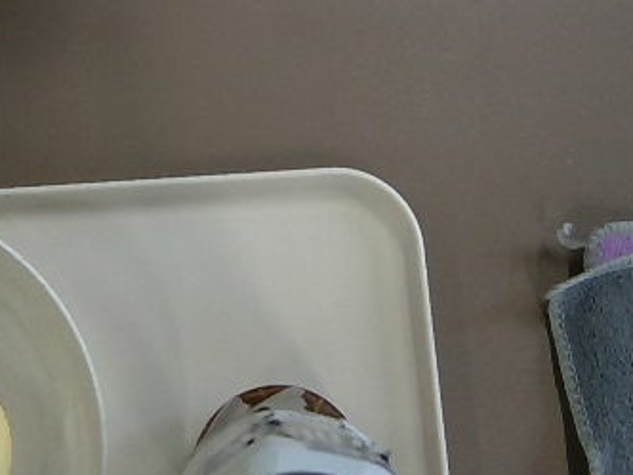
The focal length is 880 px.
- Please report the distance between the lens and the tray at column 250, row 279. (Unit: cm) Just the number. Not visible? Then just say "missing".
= 36.3
